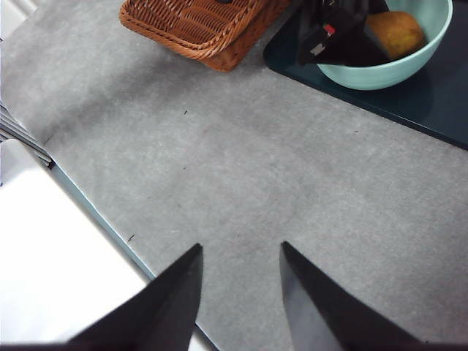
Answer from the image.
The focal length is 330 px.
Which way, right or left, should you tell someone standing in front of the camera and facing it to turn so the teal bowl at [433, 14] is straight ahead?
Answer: left
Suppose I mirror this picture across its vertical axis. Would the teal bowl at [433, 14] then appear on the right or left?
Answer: left
